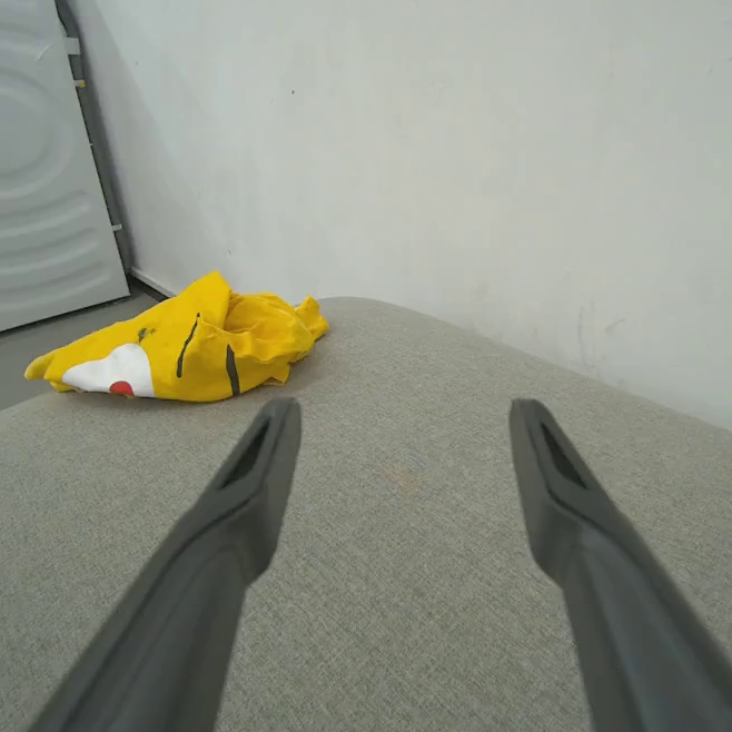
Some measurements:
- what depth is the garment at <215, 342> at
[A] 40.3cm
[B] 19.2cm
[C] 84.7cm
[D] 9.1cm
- [A] 40.3cm
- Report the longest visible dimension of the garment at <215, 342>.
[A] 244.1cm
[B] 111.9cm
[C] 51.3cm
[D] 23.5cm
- [D] 23.5cm
